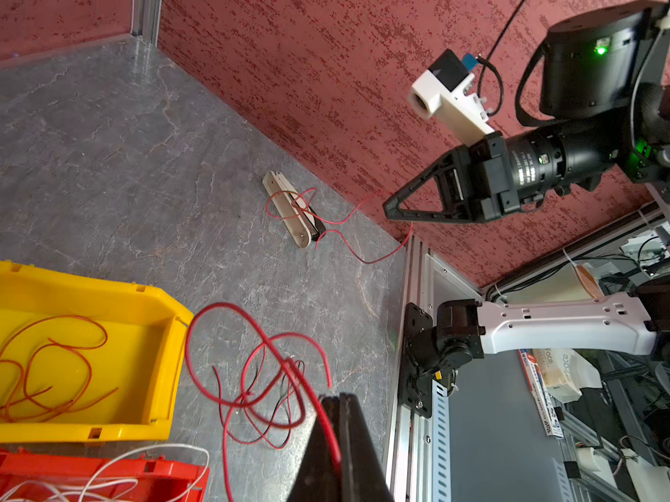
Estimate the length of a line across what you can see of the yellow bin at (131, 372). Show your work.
Actual size ≈ 12.6 cm
Opposite edges: (66, 273), (66, 441)
Size in pixels = 441 − 273 = 168 px
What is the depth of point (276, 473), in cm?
33.2
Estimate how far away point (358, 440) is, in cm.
7.1
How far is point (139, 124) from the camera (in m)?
0.46
